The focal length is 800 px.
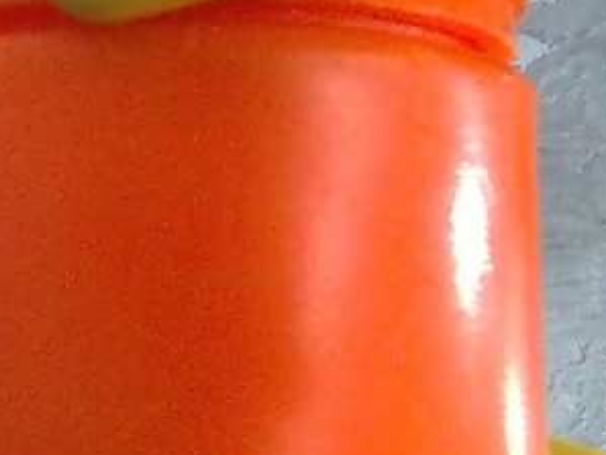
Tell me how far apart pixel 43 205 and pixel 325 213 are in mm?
17

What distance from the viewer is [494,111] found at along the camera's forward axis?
0.056 meters

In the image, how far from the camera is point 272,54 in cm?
4.6

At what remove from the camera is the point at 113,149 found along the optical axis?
4.6 centimetres

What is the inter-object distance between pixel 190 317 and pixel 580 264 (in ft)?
1.176

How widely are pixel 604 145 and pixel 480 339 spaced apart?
1.288 feet

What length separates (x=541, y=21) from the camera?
1.501 ft

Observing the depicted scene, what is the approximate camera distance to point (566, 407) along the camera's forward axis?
0.346m

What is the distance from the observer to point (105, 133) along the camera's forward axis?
46mm

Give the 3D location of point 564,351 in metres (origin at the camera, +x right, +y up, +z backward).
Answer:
(0.107, -0.051, -0.358)

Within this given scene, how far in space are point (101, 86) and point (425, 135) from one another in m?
0.020

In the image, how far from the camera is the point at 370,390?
0.050 m

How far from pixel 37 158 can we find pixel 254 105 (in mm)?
13

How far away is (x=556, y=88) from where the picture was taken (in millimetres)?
434

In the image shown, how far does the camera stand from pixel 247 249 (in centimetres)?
4.7

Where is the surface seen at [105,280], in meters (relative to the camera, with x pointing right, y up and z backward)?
(-0.012, -0.003, -0.047)

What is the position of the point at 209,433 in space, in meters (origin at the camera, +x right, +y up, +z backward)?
(-0.006, -0.012, -0.048)
